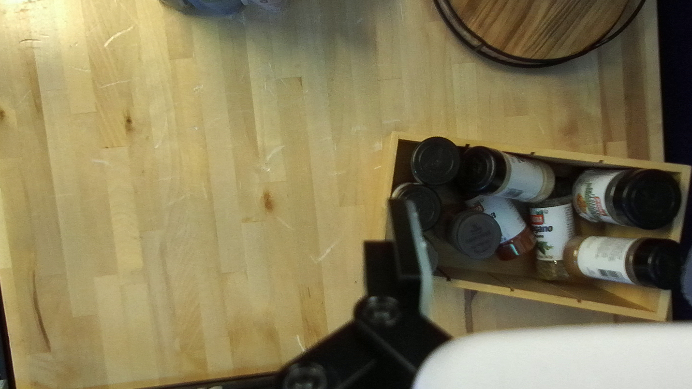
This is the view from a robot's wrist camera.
Say whether the surface at <157, 107> is located less than 1 m from the camera that shot this. Return a boolean. True
how far away is the surface at <668, 237> from the camera in this shot Approx. 0.461 m
which one closer to camera, the surface at <559, 81> or the surface at <306, 360>? The surface at <306, 360>
How far is the surface at <686, 120> away from the surface at <429, 7>? Approx. 0.464 m
Which one is farther, camera-wise: the surface at <686, 120> or the surface at <379, 159>? The surface at <686, 120>
distance from camera to the surface at <429, 7>? Approx. 0.572 m
